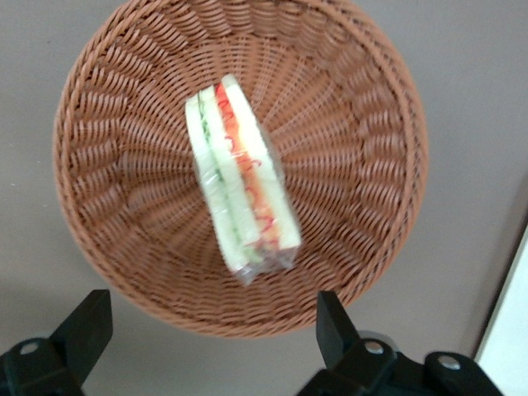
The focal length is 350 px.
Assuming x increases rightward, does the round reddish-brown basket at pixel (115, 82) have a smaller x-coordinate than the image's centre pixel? Yes
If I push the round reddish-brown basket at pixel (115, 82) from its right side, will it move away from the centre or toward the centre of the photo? Away from the centre
